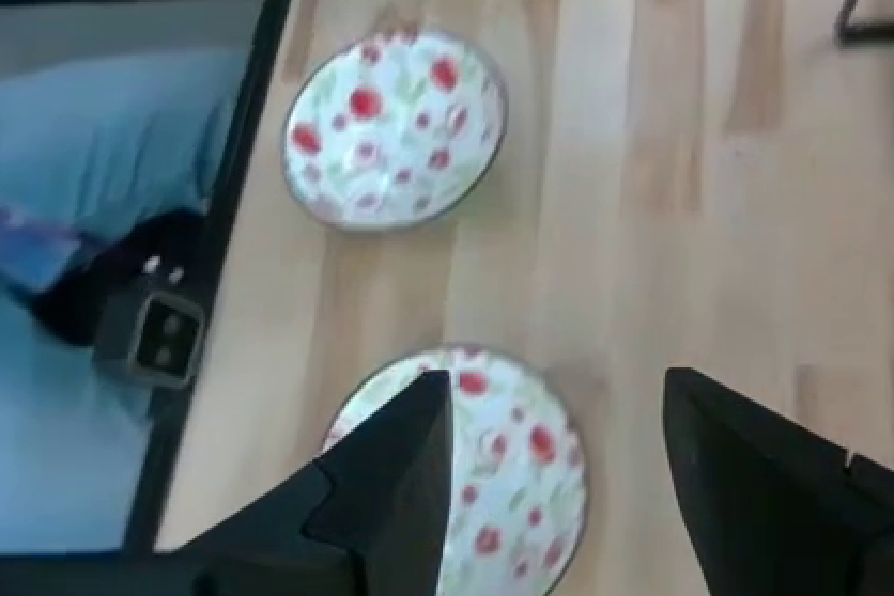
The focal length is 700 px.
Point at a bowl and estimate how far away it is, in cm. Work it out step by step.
Location: (394, 131)
Endpoints: (394, 30), (394, 227)
Size in pixels = 227 - 30 = 197 px
Actual size ≈ 10.8 cm
Distance from the camera = focal length · actual size / size in pixels = 700 · 10.8 / 197 = 38.4 cm
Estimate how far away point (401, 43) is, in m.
0.382
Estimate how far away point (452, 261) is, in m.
0.387
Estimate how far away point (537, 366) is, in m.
0.358
